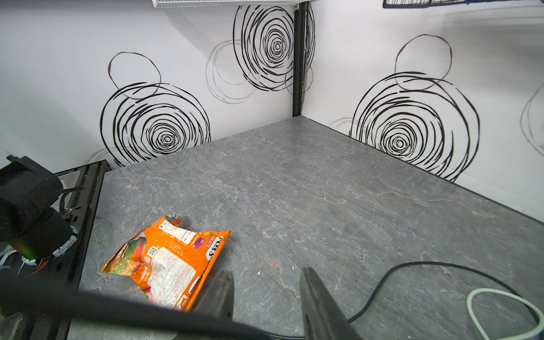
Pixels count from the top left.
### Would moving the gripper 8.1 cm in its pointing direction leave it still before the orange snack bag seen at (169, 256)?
yes

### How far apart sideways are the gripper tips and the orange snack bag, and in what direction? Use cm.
13.3 cm to the left

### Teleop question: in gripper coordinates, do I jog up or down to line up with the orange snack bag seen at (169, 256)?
down

